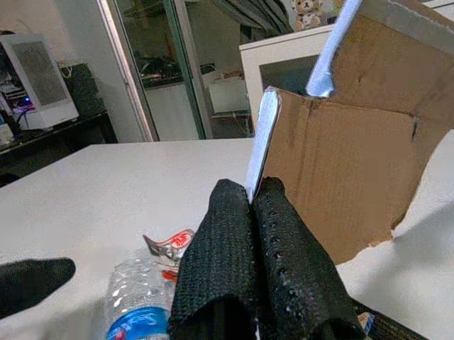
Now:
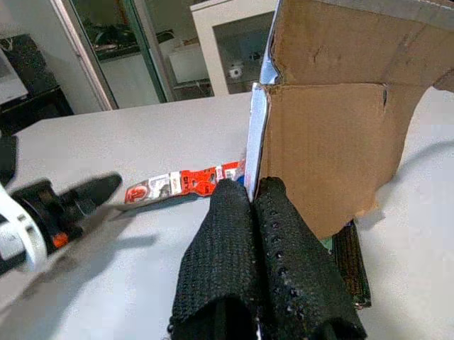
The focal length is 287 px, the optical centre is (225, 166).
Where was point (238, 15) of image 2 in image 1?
[285, 56]
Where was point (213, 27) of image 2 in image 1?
[260, 66]
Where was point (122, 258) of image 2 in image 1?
hidden
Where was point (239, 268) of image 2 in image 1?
on the gripper
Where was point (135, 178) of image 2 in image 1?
[183, 221]
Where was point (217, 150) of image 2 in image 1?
hidden
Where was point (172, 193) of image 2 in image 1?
hidden
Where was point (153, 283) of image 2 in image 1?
out of view
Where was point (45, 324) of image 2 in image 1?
out of view
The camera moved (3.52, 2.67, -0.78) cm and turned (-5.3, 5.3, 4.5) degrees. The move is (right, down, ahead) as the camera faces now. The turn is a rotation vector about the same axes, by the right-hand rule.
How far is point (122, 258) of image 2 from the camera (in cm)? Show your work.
Same point in image 1: hidden, so can't triangulate
Depth by eye ~ 26.2 cm
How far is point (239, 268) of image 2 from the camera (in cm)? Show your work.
Same point in image 1: it moves with the camera, so can't triangulate
Depth by eye ~ 5.9 cm
